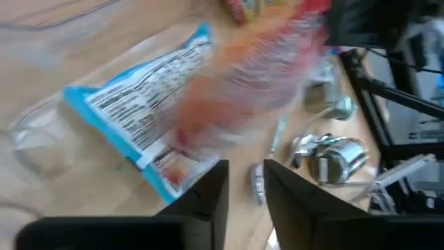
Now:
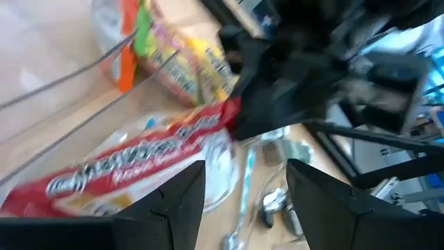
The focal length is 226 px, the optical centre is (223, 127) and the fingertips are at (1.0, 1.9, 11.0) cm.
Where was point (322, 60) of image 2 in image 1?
out of view
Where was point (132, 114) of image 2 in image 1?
[182, 17]
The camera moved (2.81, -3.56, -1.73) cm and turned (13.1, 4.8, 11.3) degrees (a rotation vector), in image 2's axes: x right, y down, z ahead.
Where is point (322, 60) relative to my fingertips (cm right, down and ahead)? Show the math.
Same point in image 1: out of view, so can't triangulate
Depth by eye ~ 15.2 cm
Right of the camera = (x - centre x) * depth / focal length = (322 - 223) * 15.2 / 226 = 6.7 cm
Down from the camera = (y - centre y) * depth / focal length = (60 - 127) * 15.2 / 226 = -4.5 cm
From the fingertips = (right, down, depth) - fingertips = (6.7, -4.5, 15.2) - (1.0, 1.9, 11.0) = (5.7, -6.4, 4.2) cm
Between the fingers? no
